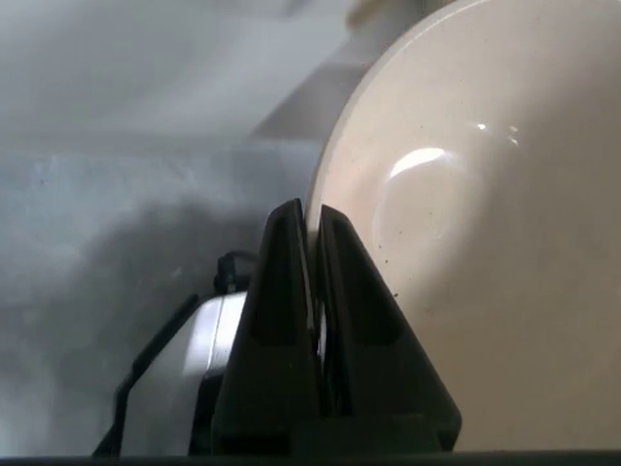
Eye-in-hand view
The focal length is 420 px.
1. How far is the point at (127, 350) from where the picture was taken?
0.70 metres
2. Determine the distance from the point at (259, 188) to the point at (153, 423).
0.46 metres
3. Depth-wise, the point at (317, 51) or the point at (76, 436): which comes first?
The point at (317, 51)
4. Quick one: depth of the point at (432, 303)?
0.20 metres
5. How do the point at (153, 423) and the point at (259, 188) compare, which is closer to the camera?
The point at (153, 423)
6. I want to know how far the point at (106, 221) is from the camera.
0.69 metres
